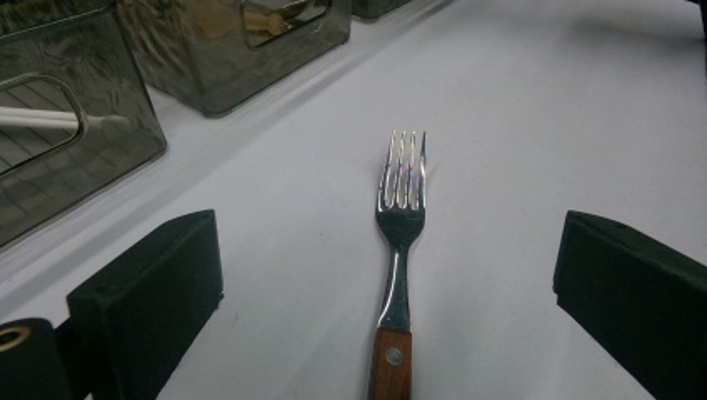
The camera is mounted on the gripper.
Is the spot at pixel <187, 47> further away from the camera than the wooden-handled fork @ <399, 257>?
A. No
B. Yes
B.
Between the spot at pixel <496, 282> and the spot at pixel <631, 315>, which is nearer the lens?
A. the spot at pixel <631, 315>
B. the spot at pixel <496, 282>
A.
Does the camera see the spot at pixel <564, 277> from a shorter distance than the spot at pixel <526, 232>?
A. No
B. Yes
B.
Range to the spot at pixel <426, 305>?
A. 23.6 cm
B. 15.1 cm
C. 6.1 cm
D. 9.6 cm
B.
